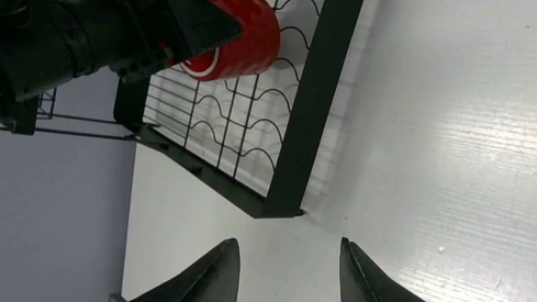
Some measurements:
### how far forward along the tool axis is the red mug at pixel (252, 53) relative to the finger tips
Answer in a sentence.
Only counting the approach direction, the red mug at pixel (252, 53) is forward of the fingertip plane by 32 cm.

### Quick one: is the red mug at pixel (252, 53) leftward of the tool tip?
Yes

